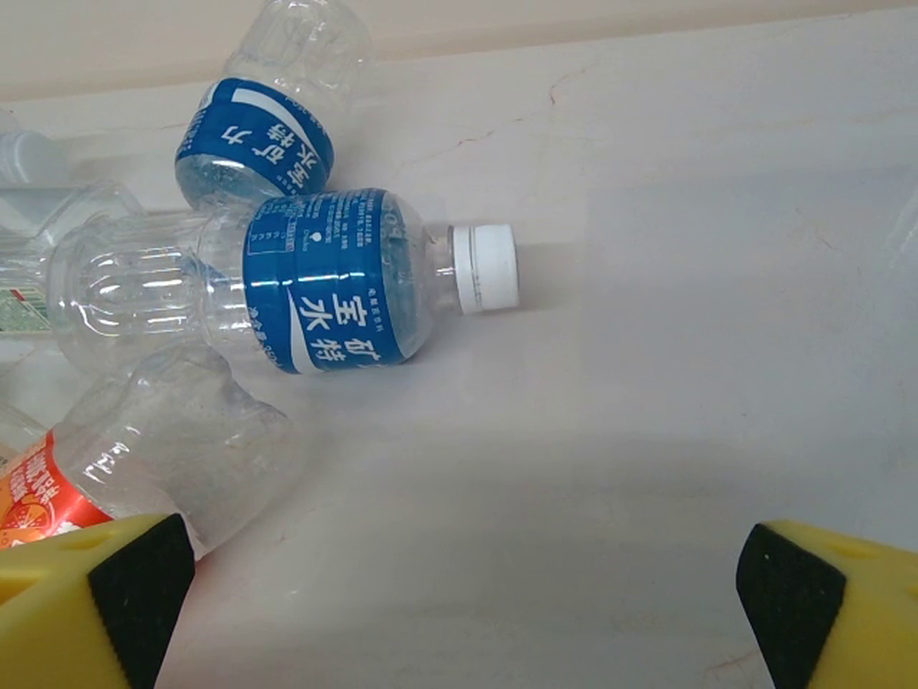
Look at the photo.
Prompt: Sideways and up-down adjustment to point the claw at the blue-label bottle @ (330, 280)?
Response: Left: 4.2 cm, then up: 1.1 cm.

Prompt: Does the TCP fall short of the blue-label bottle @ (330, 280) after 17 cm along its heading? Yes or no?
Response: No.

